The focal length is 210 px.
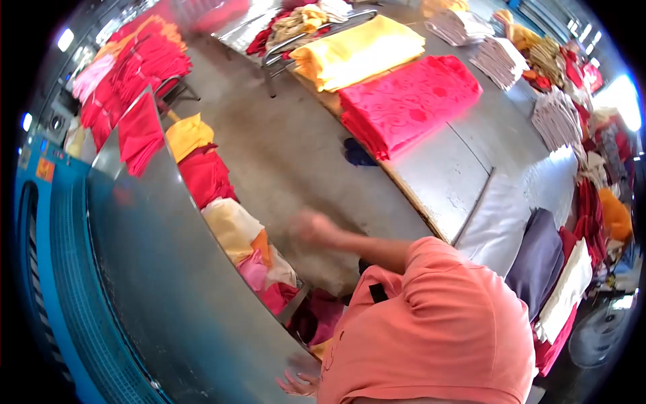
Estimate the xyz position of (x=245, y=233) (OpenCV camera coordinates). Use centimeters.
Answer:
(-46.2, 14.8, 103.6)

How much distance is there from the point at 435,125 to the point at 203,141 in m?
1.36

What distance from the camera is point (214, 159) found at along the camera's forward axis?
116.9 centimetres

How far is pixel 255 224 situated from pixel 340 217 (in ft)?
1.79

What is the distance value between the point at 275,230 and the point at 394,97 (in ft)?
3.58

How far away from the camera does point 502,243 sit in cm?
59.5

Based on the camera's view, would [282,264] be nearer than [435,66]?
No

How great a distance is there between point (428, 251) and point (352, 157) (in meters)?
1.19

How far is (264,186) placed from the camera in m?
1.44

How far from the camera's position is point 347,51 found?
642 millimetres

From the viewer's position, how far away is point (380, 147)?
655 millimetres

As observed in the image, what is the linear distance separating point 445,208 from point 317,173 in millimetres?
918

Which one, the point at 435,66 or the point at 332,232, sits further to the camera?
the point at 435,66

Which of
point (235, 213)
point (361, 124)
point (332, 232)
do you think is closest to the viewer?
point (332, 232)

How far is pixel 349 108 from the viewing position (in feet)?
2.27

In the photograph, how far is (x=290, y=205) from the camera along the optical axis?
4.570 feet

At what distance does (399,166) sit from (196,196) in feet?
3.45

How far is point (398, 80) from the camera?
2.399 feet

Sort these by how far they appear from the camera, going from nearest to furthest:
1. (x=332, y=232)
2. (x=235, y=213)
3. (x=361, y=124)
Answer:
(x=332, y=232) → (x=361, y=124) → (x=235, y=213)

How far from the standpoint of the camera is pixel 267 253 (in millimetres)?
1102

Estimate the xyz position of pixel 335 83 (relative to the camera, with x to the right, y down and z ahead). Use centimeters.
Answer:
(1.4, -47.0, 70.0)

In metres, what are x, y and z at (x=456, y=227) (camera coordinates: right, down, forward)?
(0.451, 0.076, 0.648)
